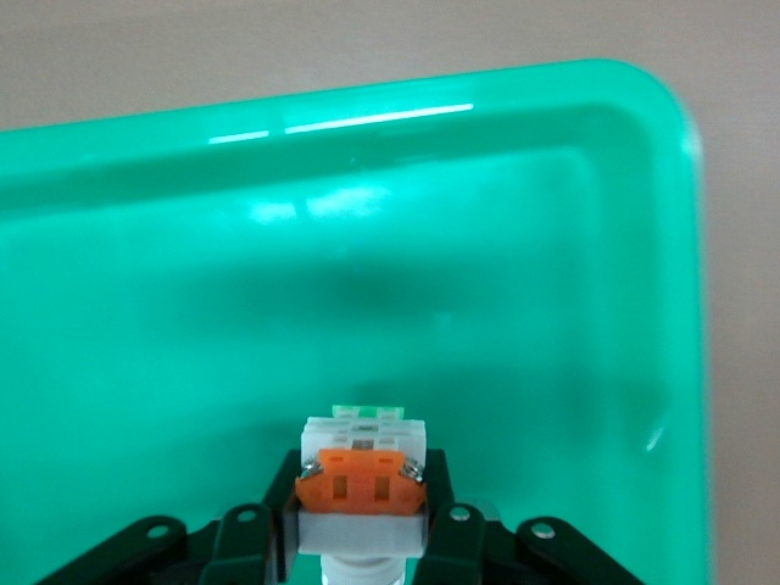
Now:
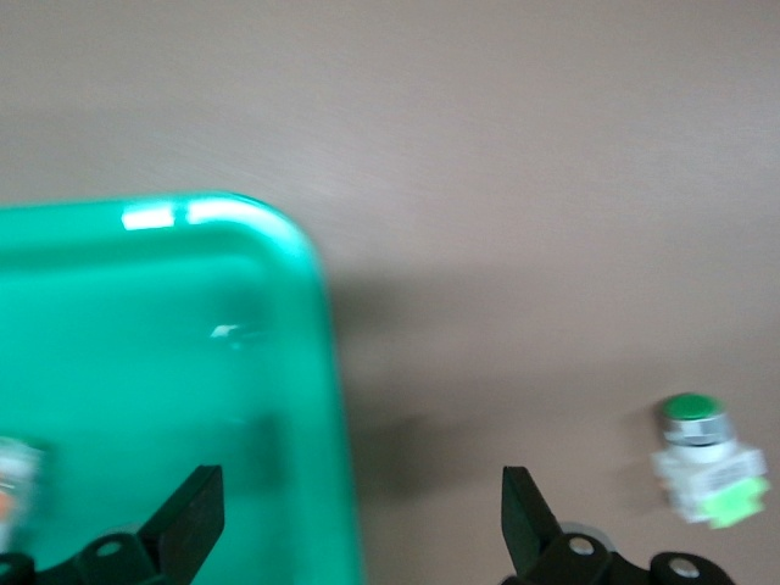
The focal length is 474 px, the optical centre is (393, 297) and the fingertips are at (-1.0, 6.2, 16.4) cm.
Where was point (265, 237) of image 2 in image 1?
[644, 123]
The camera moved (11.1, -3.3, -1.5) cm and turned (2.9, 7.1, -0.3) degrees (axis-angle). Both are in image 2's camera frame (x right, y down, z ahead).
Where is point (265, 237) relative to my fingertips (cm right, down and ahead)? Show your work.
Match in image 1: (644, 123)
Lens distortion: small
Without the rotation = (644, 123) rotated by (-2.9, -7.1, 0.3) degrees = (570, 159)
Disparity in x = 570 - 265 = 305 px
Pixels from centre = 570 - 393 = 177 px
Depth = (focal length * move right - pixels from centre * move ahead) / disparity = (474 * 11.1 - 177 * (-1.5)) / 305 = (5261.4 - (-265.5)) / 305 = 5526.9 / 305 = 18.1 cm
Right of the camera = (x - centre x) * depth / focal length = (265 - 393) * 18.1 / 474 = -4.9 cm
Down from the camera = (y - centre y) * depth / focal length = (237 - 297) * 18.1 / 474 = -2.3 cm
From the fingertips = (right, down, depth) - fingertips = (-4.9, -2.3, 18.1) - (-1.0, 6.2, 16.4) = (-3.9, -8.5, 1.7) cm
Between the fingers? no
